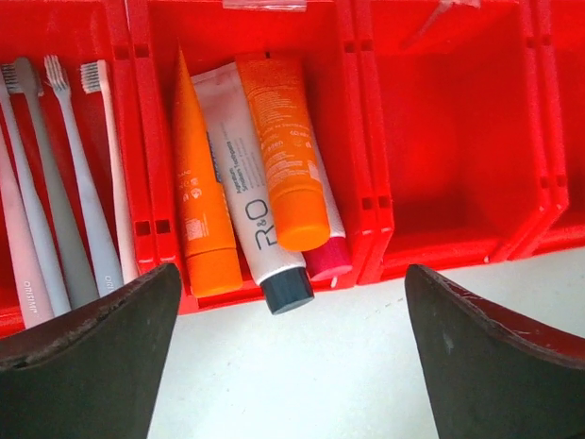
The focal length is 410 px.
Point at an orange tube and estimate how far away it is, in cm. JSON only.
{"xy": [271, 76], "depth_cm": 26.0}
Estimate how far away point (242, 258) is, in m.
0.251
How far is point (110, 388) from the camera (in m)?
0.094
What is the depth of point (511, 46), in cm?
26.1
